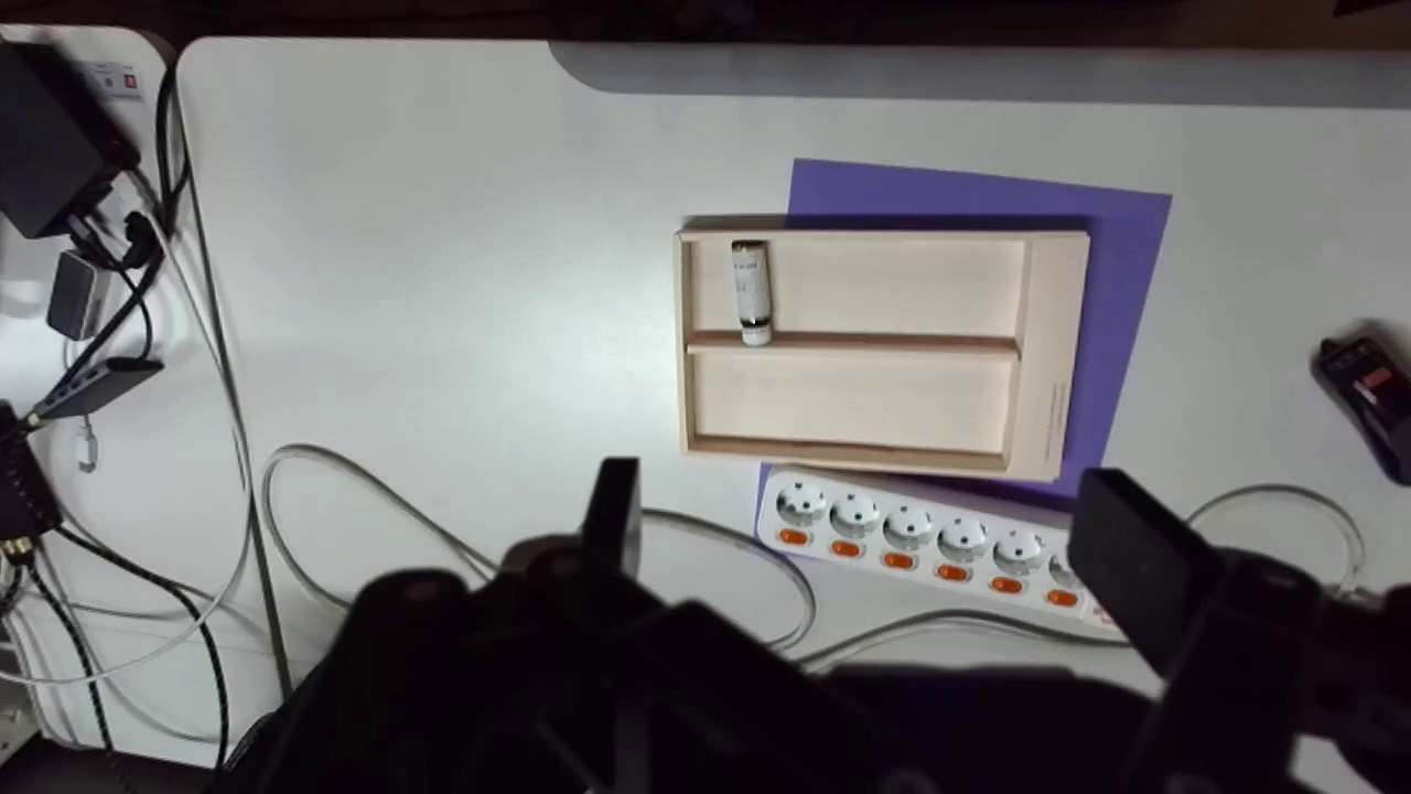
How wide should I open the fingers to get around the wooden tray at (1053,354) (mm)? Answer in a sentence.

The real-world width of the wooden tray at (1053,354) is close to 183 mm.

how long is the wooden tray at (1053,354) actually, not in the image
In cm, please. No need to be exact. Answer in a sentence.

The physical length of the wooden tray at (1053,354) comes to roughly 29 cm.

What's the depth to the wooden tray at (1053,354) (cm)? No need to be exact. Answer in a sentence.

The distance between the lens and the wooden tray at (1053,354) is 59 cm.

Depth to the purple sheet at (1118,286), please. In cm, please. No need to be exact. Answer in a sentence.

In camera coordinates, the purple sheet at (1118,286) has a depth of 58 cm.

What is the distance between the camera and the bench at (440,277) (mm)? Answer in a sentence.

From where the picture was taken, the bench at (440,277) is about 662 mm away.

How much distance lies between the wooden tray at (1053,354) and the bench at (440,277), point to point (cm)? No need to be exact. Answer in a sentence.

Going straight from the wooden tray at (1053,354) to the bench at (440,277) covers 48 cm.

